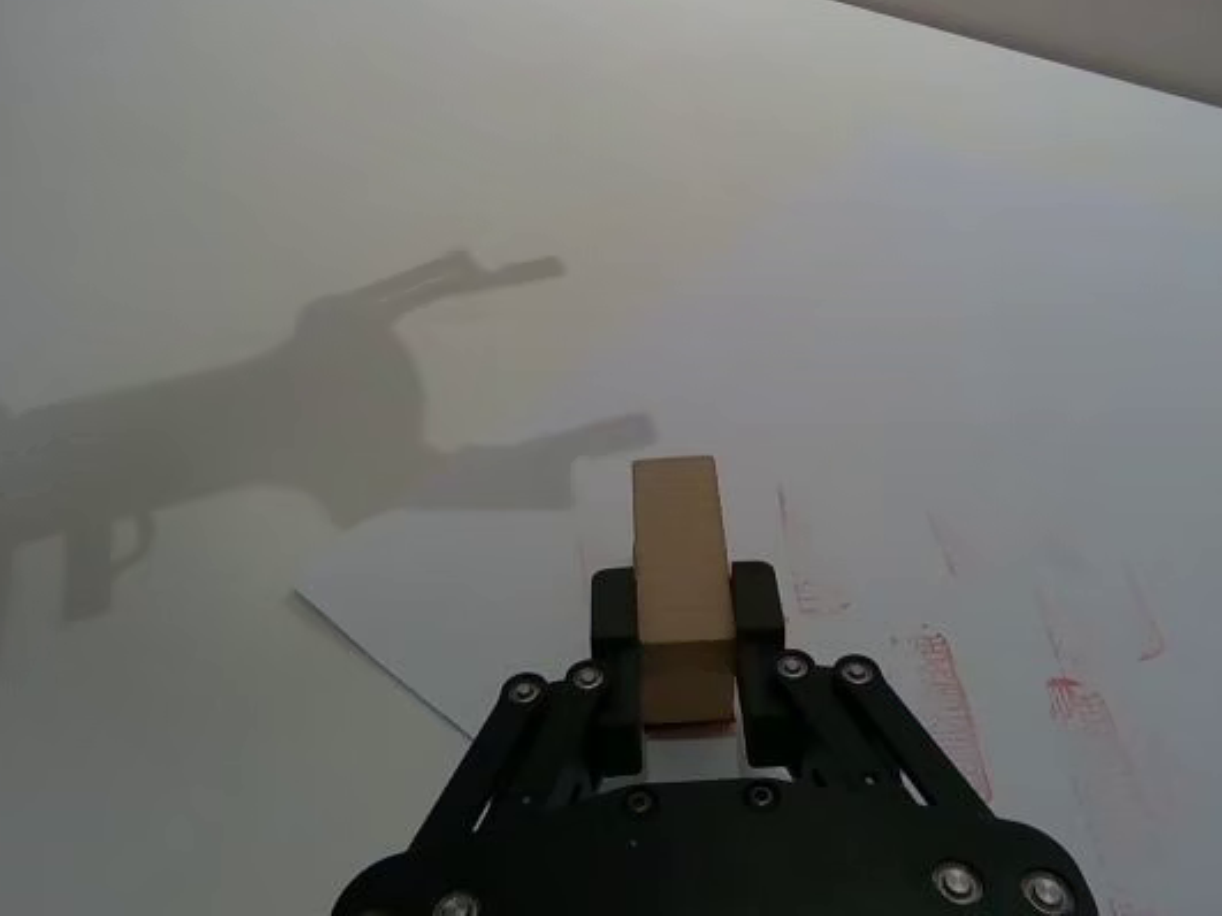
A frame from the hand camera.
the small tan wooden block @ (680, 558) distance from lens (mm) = 168
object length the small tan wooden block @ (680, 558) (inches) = 2
